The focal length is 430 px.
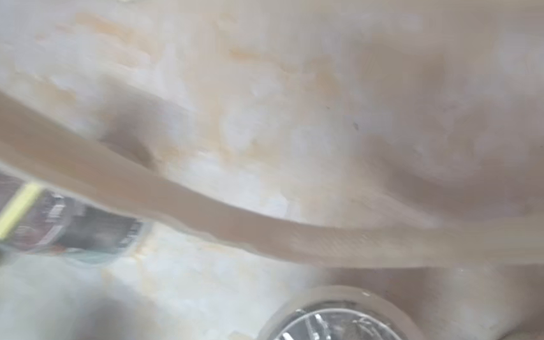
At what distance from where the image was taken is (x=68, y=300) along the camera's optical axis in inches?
10.46

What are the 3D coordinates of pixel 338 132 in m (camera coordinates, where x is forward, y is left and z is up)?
(0.251, -0.039, 0.020)

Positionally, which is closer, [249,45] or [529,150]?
[529,150]

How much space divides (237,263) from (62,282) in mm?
112

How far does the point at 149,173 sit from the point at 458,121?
186 millimetres

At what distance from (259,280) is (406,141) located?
11.1 cm

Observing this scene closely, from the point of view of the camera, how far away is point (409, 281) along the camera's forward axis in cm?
22.7

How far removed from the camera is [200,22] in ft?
0.931

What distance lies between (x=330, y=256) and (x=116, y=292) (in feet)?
0.428

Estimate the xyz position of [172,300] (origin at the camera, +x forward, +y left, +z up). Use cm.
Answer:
(25.2, 5.8, -7.2)

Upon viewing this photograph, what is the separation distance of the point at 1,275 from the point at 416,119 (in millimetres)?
273

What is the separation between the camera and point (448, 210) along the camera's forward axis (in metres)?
0.230

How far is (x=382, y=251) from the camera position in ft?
0.765

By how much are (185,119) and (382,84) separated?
0.123 metres

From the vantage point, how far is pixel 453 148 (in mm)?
236

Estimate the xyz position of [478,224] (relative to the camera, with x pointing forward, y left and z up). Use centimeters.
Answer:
(22.6, -11.1, -2.8)

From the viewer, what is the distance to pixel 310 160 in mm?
251

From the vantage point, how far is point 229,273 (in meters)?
0.248

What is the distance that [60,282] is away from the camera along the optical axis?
26.9 cm
